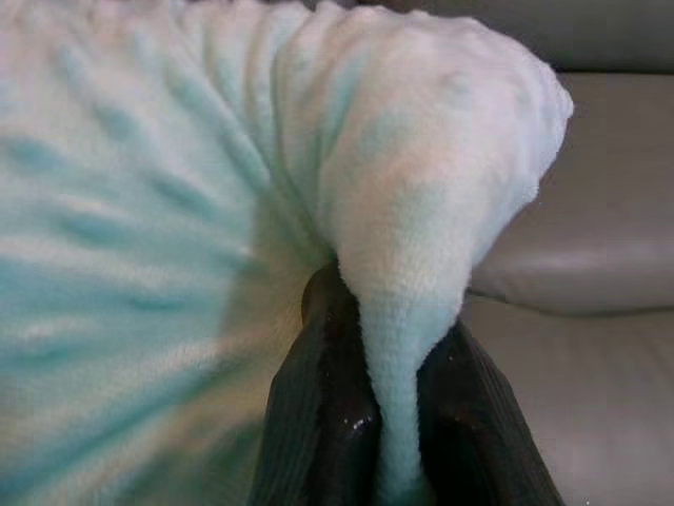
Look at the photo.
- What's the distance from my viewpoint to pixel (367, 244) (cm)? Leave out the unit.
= 6.6
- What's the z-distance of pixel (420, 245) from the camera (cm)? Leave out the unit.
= 6.3
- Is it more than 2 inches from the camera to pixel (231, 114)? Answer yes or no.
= Yes
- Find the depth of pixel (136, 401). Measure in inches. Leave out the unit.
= 3.3
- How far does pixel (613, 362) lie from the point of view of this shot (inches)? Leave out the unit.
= 13.1
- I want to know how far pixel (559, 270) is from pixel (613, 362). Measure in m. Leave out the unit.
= 0.081
